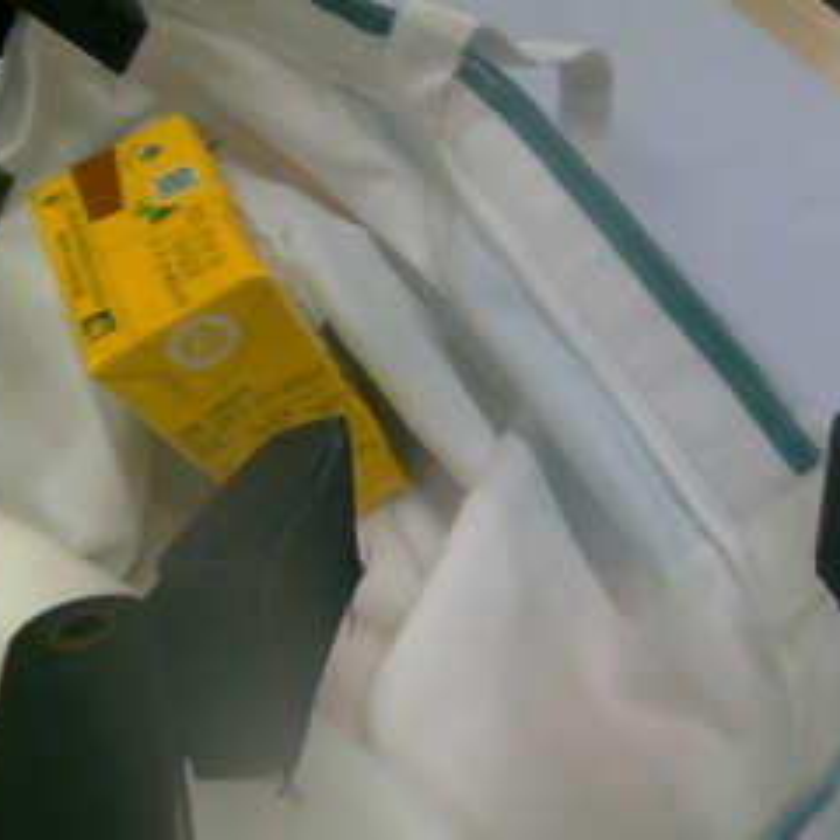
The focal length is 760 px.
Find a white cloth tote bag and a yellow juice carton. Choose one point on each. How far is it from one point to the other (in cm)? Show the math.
White cloth tote bag: at (596, 677), depth ≈ 18.4 cm
Yellow juice carton: at (197, 341), depth ≈ 15.5 cm
Gap in the image plane ≈ 11.5 cm
Depth gap = 18.4 - 15.5 = 2.9 cm
Straight-line distance = √(gap in the image plane² + depth gap²) = √(11.5² + 2.9²) = 11.9 cm
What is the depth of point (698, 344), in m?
0.186
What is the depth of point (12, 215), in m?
0.229
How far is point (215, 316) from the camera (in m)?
0.154
